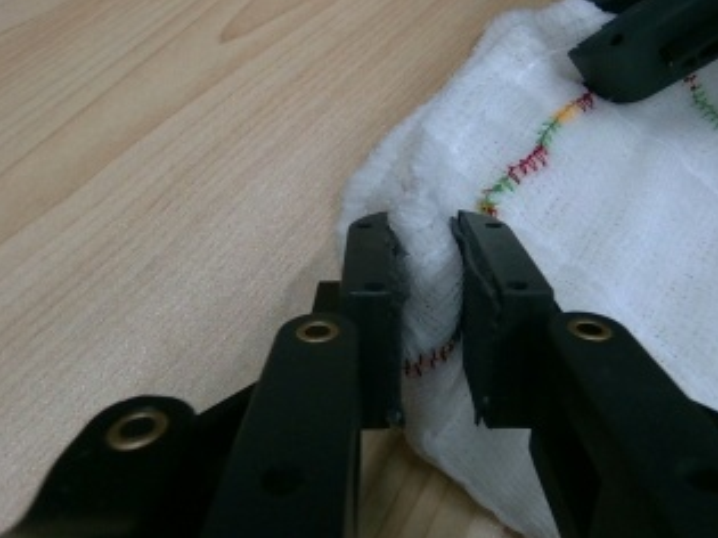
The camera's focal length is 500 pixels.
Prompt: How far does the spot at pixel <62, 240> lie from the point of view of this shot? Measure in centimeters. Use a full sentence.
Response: The spot at pixel <62, 240> appears at a camera distance of 11.3 cm.

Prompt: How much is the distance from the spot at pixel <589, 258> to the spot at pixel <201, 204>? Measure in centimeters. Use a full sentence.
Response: The vector from the spot at pixel <589, 258> to the spot at pixel <201, 204> has a length of 8.7 cm.

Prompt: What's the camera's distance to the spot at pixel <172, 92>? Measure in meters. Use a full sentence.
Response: The z-distance from the camera to the spot at pixel <172, 92> is 0.131 m.

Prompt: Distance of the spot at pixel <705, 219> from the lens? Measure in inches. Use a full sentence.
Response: Along the camera's viewing axis, the spot at pixel <705, 219> is 4.1 in out.

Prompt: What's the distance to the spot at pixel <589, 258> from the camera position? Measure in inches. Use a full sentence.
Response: In camera coordinates, the spot at pixel <589, 258> has a depth of 3.9 in.

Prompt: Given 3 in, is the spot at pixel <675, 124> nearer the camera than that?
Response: Nope

